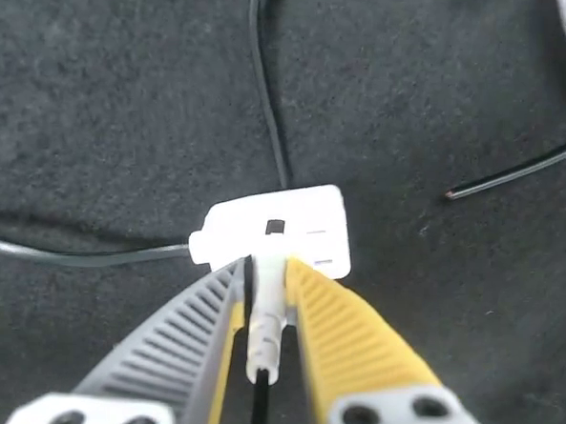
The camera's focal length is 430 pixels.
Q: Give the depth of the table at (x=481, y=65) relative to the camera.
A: Around 0.154m.
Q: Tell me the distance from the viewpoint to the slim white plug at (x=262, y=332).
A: Close to 0.122m.
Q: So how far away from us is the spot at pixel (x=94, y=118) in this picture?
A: Roughly 0.150m from the viewpoint.
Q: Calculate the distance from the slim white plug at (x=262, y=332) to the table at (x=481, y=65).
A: About 0.119m apart.
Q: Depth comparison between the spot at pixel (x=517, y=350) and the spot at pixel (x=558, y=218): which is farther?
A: The spot at pixel (x=517, y=350) is the more distant one.
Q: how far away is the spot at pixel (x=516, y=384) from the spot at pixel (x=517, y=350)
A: I get 0.024m.
